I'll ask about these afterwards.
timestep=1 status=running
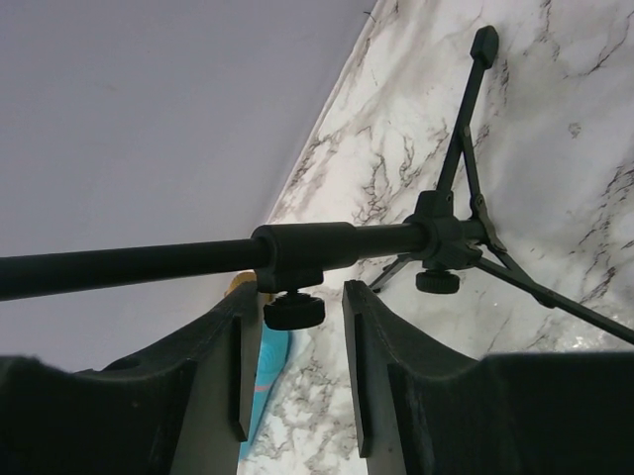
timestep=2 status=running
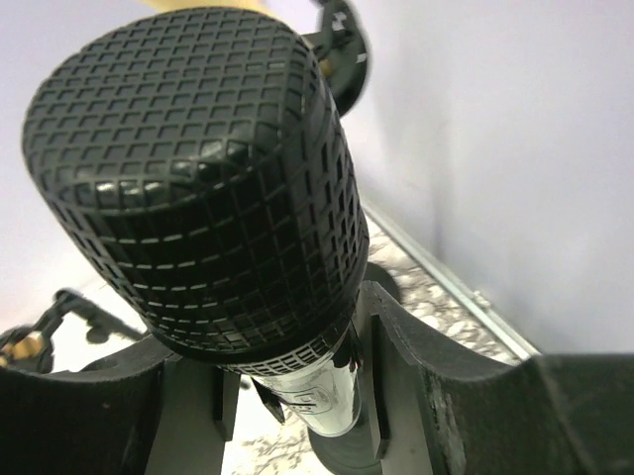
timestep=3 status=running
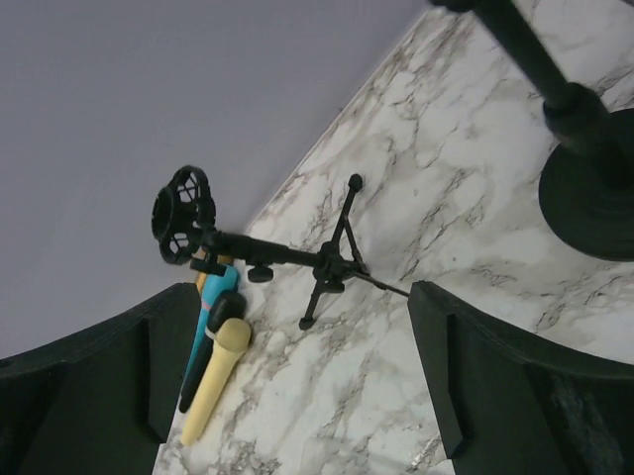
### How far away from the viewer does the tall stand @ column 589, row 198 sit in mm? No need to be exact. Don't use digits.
Two hundred eighty millimetres

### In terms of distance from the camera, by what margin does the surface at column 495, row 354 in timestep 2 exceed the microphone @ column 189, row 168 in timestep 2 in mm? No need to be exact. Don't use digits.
Three hundred sixty-five millimetres

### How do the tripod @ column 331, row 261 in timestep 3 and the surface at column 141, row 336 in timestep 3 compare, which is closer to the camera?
The surface at column 141, row 336 in timestep 3

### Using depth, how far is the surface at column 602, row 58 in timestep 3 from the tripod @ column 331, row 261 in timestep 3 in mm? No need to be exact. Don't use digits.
Two hundred seventy-nine millimetres

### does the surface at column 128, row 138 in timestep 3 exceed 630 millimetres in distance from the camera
No

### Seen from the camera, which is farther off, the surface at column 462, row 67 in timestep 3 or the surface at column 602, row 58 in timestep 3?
The surface at column 462, row 67 in timestep 3

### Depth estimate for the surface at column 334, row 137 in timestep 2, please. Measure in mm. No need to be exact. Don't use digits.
Sixty-one millimetres

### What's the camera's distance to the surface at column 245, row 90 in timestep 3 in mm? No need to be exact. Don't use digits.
Four hundred fifty-three millimetres

